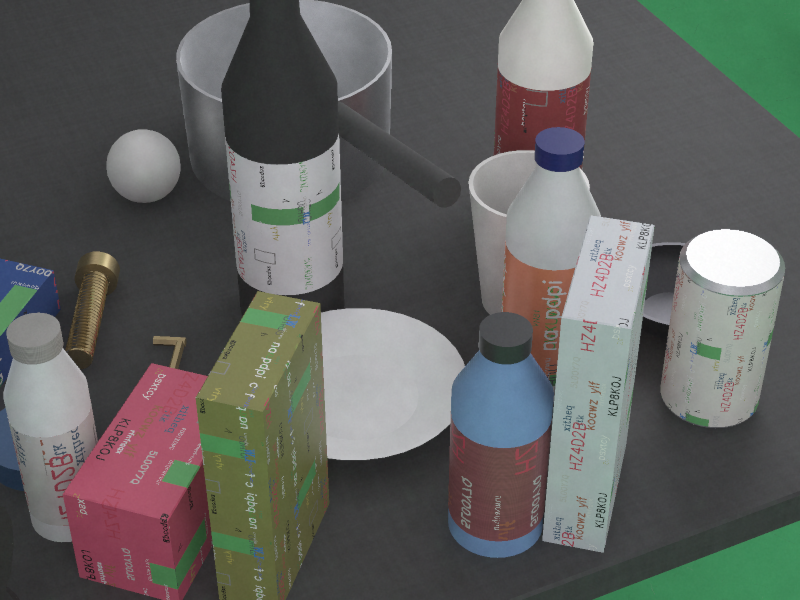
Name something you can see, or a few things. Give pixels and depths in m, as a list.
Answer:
- bottle (499, 442): 0.882 m
- box (145, 492): 0.886 m

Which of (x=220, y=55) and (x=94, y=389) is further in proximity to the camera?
(x=220, y=55)

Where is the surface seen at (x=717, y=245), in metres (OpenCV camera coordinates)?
(0.202, -0.035, 0.985)

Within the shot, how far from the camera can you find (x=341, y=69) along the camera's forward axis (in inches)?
51.63

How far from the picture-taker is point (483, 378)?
2.865 ft

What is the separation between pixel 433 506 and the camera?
978 millimetres

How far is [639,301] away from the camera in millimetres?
871

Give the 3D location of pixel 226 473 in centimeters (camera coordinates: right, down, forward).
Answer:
(-9.5, 9.5, 84.5)

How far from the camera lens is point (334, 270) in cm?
108.6

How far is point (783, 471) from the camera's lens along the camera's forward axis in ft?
3.283

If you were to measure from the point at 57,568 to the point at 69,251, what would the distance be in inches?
12.42

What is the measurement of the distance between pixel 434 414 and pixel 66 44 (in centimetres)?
59.7

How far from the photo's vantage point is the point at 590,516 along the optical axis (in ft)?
3.051

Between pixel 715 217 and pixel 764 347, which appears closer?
pixel 764 347

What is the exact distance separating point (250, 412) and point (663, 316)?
1.339 feet

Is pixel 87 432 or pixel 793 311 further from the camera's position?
pixel 793 311

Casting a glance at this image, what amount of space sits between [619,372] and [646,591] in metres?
0.983

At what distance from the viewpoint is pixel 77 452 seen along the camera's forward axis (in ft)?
3.001
